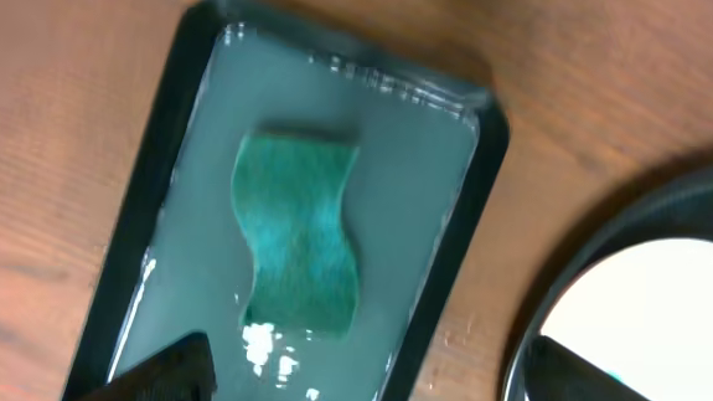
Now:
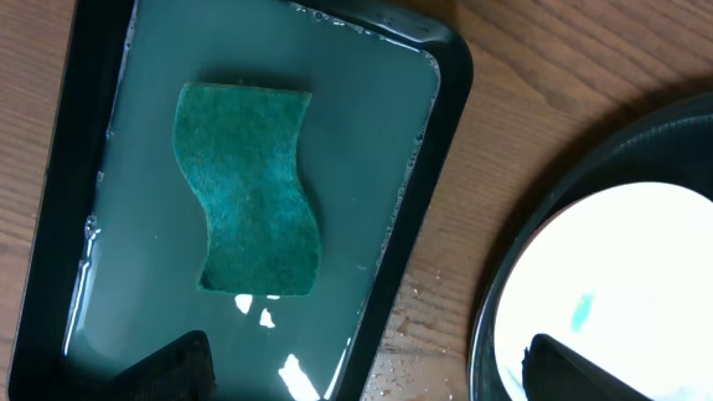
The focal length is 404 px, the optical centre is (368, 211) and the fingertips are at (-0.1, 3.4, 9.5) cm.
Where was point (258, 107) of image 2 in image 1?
[311, 157]
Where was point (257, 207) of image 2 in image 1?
[302, 251]
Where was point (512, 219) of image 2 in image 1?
[542, 274]
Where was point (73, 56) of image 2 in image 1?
[156, 108]
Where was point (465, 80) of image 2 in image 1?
[502, 140]
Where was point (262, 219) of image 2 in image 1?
[306, 262]
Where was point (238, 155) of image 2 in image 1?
[289, 201]
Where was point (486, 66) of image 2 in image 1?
[520, 129]
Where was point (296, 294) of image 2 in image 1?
[332, 338]
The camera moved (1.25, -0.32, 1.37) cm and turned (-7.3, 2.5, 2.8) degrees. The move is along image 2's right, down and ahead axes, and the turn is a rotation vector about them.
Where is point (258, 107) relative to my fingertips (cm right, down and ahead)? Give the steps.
In image 1: (311, 157)
Lens distortion: small
With the camera's turn undone = (311, 157) rotated by (7.3, -2.5, -2.8) degrees = (287, 106)
Parallax in x = 287 − 258 = 29 px
Pixels from centre = 287 − 368 = -81 px
Depth = (focal length × move right − pixels from centre × move ahead) / parallax = (404 × 1.25 − (-81) × 1.37) / 29 = (505 − (-110.97)) / 29 = 615.97 / 29 = 21.2 cm
Right of the camera = (x − centre x) × depth / focal length = (258 − 368) × 21.2 / 404 = -5.8 cm
Down from the camera = (y − centre y) × depth / focal length = (107 − 211) × 21.2 / 404 = -5.5 cm
From the fingertips = (right, down, depth) − fingertips = (-5.8, -5.5, 21.2) − (-0.1, 3.4, 9.5) = (-5.7, -8.9, 11.7) cm
Would the fingertips close on that exact spot? no
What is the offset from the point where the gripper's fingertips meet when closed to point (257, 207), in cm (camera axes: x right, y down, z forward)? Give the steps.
In image 1: (302, 251)
Lens distortion: small
With the camera's turn undone = (302, 251) rotated by (7.3, -2.5, -2.8) degrees = (285, 203)
Parallax in x = 285 − 257 = 28 px
Pixels from centre = 285 − 368 = -83 px
Depth = (focal length × move right − pixels from centre × move ahead) / parallax = (404 × 1.25 − (-83) × 1.37) / 28 = (505 − (-113.71)) / 28 = 618.71 / 28 = 22.1 cm
Right of the camera = (x − centre x) × depth / focal length = (257 − 368) × 22.1 / 404 = -6.1 cm
Down from the camera = (y − centre y) × depth / focal length = (207 − 211) × 22.1 / 404 = -0.2 cm
From the fingertips = (right, down, depth) − fingertips = (-6.1, -0.2, 22.1) − (-0.1, 3.4, 9.5) = (-6.0, -3.6, 12.6) cm
Would the fingertips close on that exact spot? no
